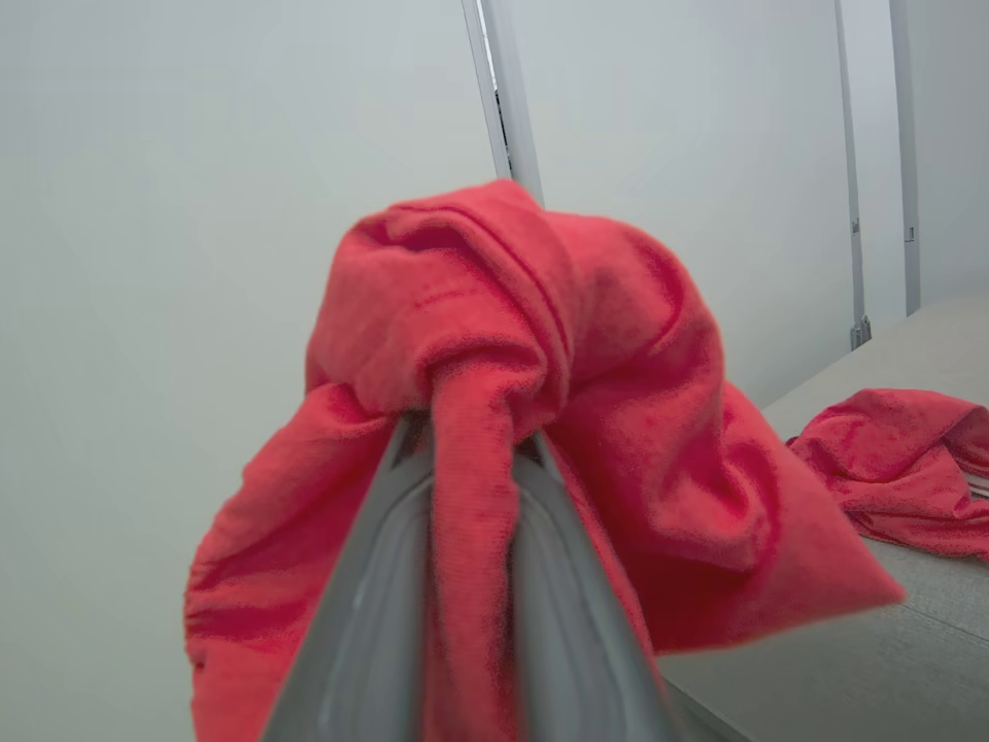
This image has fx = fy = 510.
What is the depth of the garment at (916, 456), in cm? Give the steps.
Physical size ≈ 13.3 cm
Endpoints: (897, 542), (931, 391)
Apparent size = √((931 − 897)² + (542 − 391)²) = 155 px
Depth = focal length × physical size / apparent size = 510 × 13.3 / 155 = 43.8 cm
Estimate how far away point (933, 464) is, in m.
0.41
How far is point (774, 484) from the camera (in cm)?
10.0
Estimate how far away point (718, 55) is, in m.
0.96
